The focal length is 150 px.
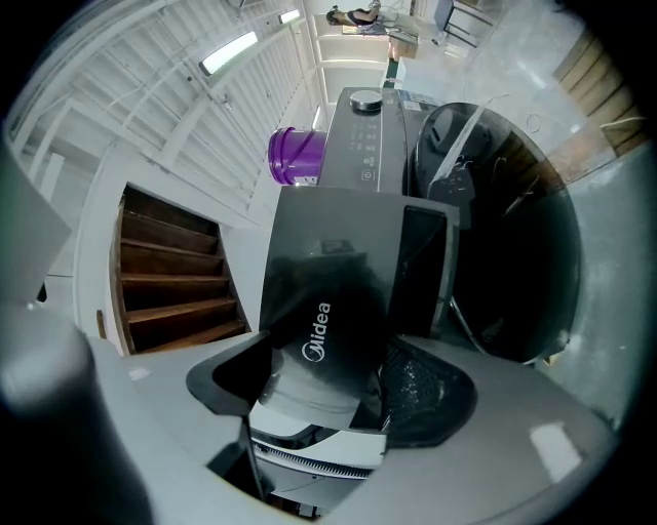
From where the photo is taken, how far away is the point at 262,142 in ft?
7.550

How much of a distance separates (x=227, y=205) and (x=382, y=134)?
2.057 meters

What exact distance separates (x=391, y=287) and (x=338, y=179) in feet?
0.611

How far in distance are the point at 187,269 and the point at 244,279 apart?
0.633 meters

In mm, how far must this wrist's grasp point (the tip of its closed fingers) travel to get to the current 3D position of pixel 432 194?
182

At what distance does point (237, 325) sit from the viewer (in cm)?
145.1

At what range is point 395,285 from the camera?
0.252 ft

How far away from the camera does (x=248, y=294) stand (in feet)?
5.352

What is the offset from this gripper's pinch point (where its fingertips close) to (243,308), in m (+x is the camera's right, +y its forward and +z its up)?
(-0.938, 1.493, -0.516)

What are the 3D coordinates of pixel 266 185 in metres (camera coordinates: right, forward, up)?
(-1.138, 2.654, 1.377)

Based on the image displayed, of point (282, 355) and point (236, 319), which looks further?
point (236, 319)

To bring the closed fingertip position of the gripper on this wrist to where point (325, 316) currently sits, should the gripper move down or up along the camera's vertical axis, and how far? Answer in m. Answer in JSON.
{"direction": "up", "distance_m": 0.022}

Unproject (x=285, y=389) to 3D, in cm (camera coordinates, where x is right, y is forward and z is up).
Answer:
(-2.6, 7.9, -8.3)

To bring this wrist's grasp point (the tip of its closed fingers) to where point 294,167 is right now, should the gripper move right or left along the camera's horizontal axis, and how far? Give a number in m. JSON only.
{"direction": "left", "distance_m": 0.075}

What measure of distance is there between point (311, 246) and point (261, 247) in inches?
72.67

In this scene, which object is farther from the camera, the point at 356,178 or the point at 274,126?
the point at 274,126

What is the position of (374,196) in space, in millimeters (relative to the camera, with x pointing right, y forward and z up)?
(26, 81, 34)

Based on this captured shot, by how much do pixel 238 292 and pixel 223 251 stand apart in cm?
54.0

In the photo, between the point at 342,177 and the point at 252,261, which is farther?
the point at 252,261

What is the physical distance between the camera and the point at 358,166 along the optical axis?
20.6 cm

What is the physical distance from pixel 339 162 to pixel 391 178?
8.2cm

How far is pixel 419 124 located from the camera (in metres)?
0.201

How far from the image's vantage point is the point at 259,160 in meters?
2.394

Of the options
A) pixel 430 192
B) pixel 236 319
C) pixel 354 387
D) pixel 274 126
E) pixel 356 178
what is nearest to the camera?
pixel 354 387

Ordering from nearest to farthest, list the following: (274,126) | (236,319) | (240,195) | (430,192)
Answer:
(430,192), (236,319), (240,195), (274,126)

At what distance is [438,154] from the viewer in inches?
6.03

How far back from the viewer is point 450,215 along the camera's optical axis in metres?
0.073
